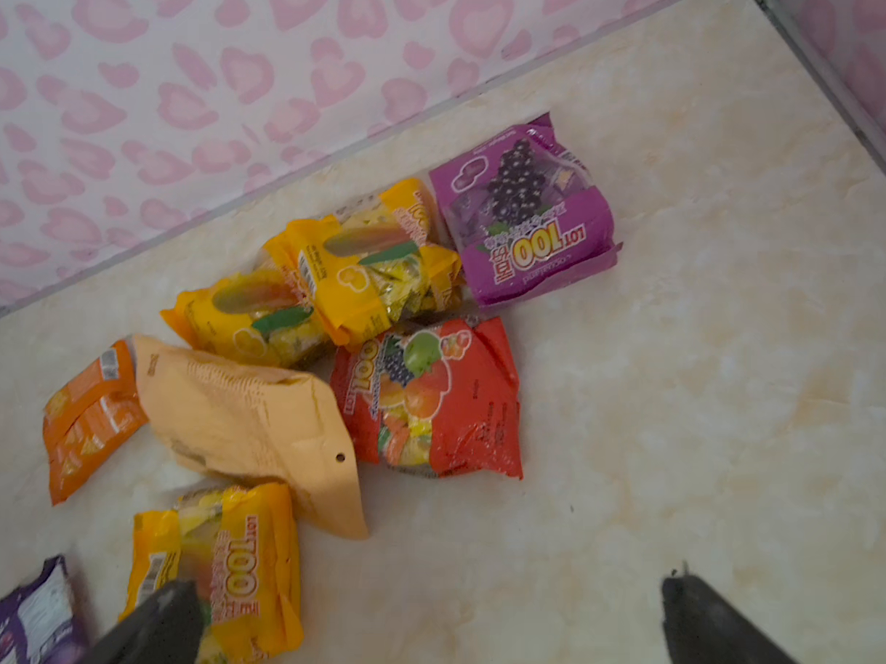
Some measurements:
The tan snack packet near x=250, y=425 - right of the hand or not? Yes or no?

no

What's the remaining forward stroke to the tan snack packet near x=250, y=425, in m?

Something like 0.295 m.

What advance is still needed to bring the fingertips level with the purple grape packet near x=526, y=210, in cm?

35.9 cm.

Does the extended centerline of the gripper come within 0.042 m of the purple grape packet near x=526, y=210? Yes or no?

no

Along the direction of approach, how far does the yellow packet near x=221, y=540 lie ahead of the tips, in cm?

Around 24.5 cm forward.

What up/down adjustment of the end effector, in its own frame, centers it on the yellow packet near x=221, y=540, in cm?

The gripper's vertical error to the yellow packet near x=221, y=540, expressed in its own frame, is 26.2 cm down.

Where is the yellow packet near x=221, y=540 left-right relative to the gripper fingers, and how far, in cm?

For the yellow packet near x=221, y=540: 17.8 cm left.

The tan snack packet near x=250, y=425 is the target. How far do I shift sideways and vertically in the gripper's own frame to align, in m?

It's 0.155 m left and 0.183 m down in the gripper's frame.

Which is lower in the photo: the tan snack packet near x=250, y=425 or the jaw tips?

In the photo, the jaw tips appear lower than the tan snack packet near x=250, y=425.

